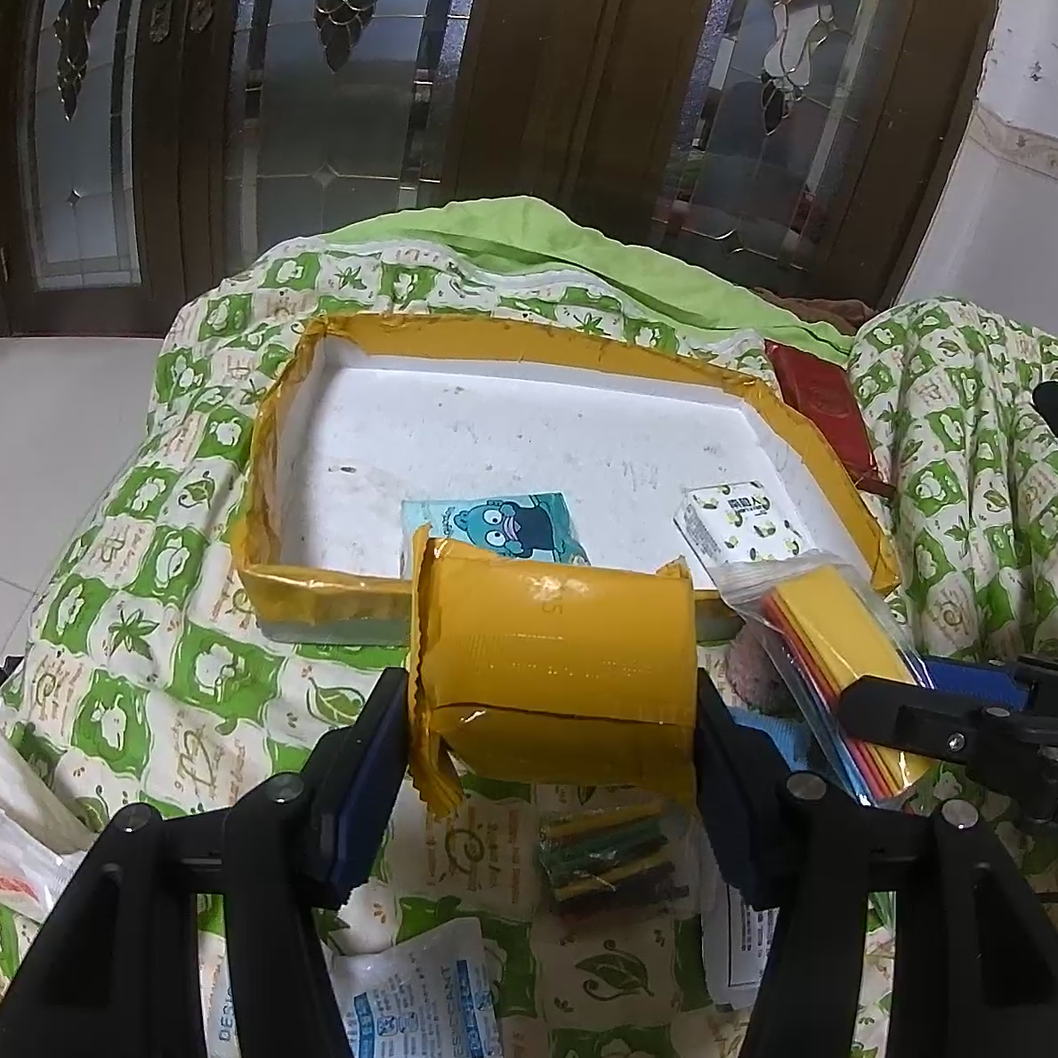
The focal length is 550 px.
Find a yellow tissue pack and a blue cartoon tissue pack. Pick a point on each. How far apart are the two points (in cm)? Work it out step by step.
Yellow tissue pack: at (550, 674), depth ≈ 9.9 cm
Blue cartoon tissue pack: at (511, 525), depth ≈ 22.1 cm
Gap across the image ≈ 3.3 cm
Depth gap = 22.1 - 9.9 = 12.2 cm
Straight-line distance = √(gap across the image² + depth gap²) = √(3.3² + 12.2²) = 12.6 cm
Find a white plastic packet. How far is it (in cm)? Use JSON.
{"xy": [402, 982], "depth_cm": 11.0}
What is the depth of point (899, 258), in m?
0.894
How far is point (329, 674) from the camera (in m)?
0.185
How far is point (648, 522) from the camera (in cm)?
27.7
